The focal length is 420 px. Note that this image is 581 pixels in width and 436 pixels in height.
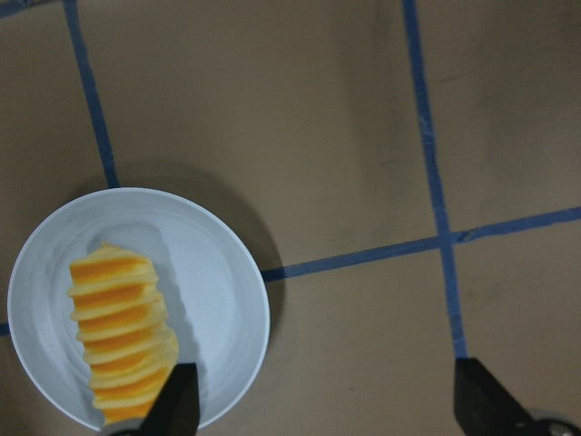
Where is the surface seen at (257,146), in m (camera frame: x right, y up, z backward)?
(-0.027, 0.055, -0.323)

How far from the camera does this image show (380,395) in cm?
35.2

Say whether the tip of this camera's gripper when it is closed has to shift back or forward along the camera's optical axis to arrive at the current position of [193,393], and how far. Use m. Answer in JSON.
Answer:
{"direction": "back", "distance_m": 0.020}

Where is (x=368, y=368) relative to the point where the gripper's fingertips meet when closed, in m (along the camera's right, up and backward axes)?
(0.051, -0.066, -0.189)

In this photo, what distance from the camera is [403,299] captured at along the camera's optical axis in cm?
33.9

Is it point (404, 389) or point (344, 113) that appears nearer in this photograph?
point (344, 113)

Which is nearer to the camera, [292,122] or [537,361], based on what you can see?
[292,122]

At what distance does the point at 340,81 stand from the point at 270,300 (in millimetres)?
179

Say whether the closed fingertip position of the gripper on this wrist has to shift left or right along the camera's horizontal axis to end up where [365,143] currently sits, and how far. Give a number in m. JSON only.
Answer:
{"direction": "right", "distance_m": 0.044}

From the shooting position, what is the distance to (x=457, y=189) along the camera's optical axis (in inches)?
12.81

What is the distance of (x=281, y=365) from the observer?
0.350 m

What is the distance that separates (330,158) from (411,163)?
6.2 centimetres

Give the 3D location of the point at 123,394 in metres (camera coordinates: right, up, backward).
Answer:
(-0.120, -0.125, -0.299)

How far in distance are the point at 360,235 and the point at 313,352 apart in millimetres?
105

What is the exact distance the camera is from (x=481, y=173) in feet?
1.060

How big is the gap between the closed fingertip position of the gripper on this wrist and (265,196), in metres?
0.187

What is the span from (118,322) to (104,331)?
0.010 meters

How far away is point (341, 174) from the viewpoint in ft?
1.067

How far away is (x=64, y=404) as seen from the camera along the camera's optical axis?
32.9 centimetres

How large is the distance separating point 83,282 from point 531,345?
35.0 cm

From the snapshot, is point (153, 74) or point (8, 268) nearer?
point (153, 74)

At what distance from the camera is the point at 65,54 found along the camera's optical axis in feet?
1.031

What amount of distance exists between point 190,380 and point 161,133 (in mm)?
231

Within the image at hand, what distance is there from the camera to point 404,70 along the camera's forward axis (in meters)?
0.312

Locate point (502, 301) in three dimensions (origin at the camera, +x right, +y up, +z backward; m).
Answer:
(0.168, -0.067, -0.338)
